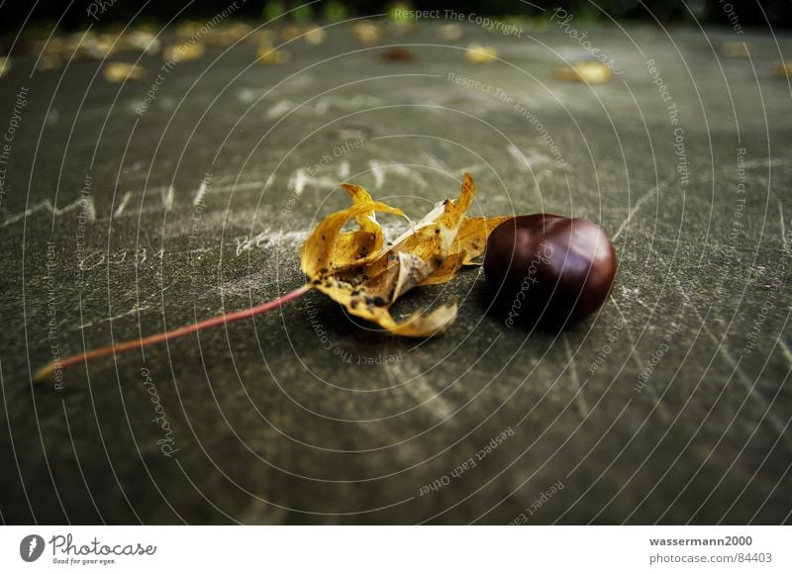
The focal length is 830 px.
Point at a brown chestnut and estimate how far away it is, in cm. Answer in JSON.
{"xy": [548, 268], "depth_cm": 19.1}
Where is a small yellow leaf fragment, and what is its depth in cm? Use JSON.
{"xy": [396, 262], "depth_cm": 20.3}
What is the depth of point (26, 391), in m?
0.18
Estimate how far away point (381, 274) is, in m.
0.20
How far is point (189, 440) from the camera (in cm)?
17.1
